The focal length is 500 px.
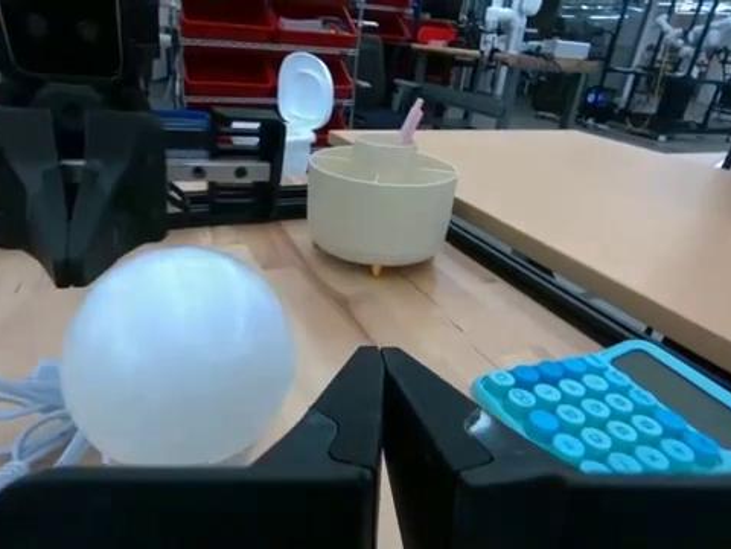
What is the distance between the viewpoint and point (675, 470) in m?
0.265

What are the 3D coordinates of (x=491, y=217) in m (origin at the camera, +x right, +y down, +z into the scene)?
(0.161, -0.074, 0.650)

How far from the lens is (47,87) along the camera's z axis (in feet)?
0.642

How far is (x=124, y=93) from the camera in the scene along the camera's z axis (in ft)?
0.691

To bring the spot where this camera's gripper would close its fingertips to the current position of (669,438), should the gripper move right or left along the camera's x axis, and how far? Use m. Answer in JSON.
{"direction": "right", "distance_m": 0.169}

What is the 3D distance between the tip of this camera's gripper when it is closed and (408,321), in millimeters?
313

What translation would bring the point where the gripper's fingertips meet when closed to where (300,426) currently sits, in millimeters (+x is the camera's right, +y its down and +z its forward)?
(-12, 2, -42)

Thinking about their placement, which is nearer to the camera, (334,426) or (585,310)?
(334,426)

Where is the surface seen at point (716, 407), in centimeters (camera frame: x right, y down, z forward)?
(21.8, 8.3, 31.9)

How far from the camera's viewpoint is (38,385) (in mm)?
247

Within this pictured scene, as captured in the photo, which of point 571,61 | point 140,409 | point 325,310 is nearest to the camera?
point 140,409

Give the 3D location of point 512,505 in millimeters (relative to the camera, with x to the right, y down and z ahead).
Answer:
(13, 21, 46)

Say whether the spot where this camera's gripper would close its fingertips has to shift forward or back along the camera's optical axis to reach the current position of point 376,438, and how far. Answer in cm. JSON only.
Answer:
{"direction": "back", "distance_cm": 4.5}

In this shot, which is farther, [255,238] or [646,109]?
[646,109]

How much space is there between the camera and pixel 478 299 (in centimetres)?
46.8

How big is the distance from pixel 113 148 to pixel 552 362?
290mm

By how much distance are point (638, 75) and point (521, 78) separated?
2.425 metres

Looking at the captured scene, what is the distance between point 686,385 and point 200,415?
0.340 m

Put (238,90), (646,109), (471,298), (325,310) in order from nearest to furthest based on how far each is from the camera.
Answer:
(325,310) → (471,298) → (238,90) → (646,109)

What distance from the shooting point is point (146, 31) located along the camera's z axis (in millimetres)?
203

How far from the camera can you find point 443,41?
13.070 ft

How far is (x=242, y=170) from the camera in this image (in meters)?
0.236

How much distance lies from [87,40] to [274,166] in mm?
94

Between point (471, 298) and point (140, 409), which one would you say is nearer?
point (140, 409)

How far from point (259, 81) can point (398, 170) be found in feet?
9.598

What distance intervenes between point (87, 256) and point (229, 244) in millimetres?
369

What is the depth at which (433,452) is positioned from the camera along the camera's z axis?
6.7cm
